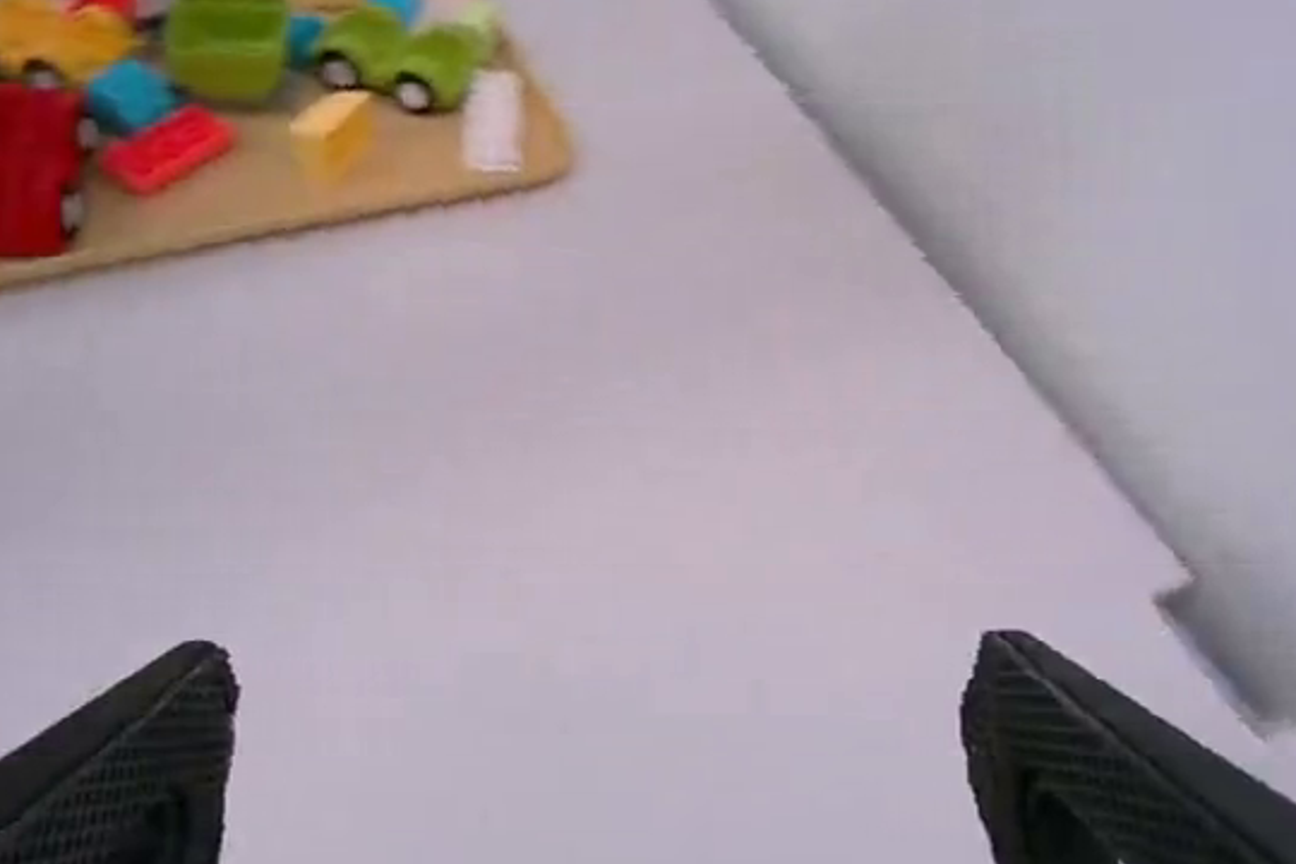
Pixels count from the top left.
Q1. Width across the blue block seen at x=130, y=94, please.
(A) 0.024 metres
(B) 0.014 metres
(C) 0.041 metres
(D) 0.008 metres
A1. C

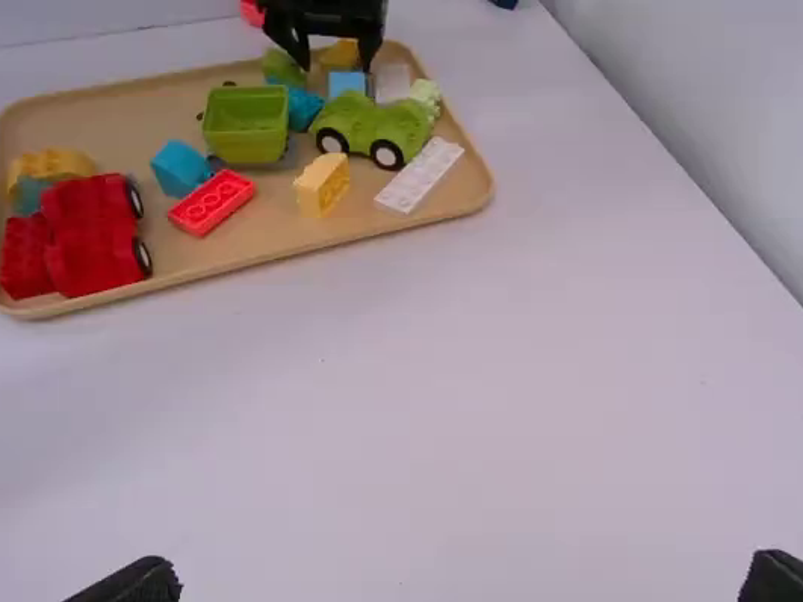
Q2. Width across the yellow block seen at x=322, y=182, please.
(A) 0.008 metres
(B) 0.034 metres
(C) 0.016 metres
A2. B

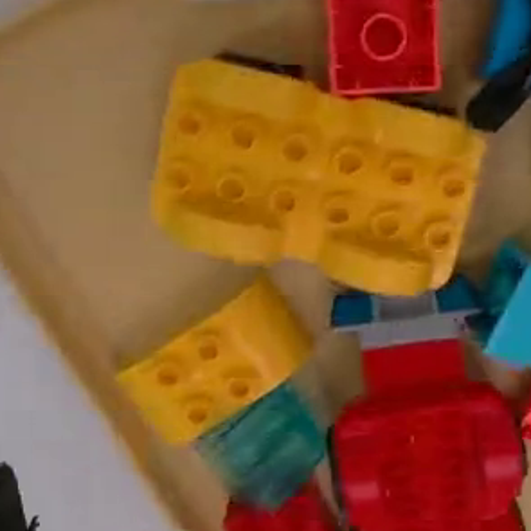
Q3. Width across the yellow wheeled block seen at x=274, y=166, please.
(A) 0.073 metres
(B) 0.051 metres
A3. B

